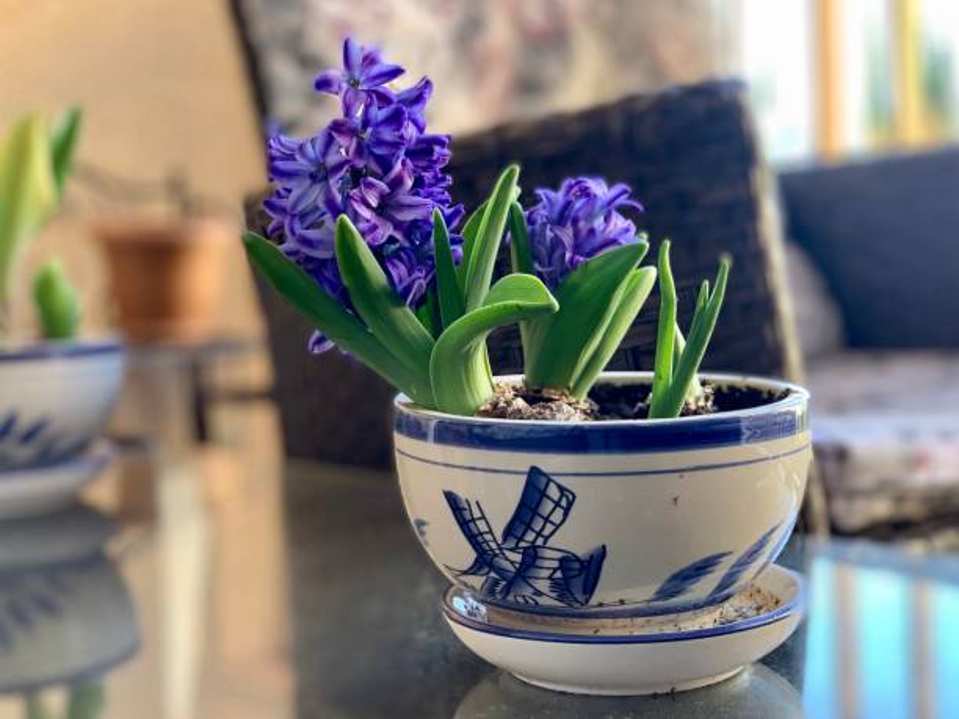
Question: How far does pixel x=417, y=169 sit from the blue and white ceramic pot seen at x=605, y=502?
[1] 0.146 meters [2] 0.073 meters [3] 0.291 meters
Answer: [1]

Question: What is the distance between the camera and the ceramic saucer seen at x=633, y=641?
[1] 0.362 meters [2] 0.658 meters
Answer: [2]

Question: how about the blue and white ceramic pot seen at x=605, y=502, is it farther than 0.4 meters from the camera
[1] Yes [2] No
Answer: [1]

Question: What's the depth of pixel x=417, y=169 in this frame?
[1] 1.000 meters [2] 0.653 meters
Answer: [2]

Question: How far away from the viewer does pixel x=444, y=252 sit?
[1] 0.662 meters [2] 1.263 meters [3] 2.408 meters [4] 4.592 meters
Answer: [1]

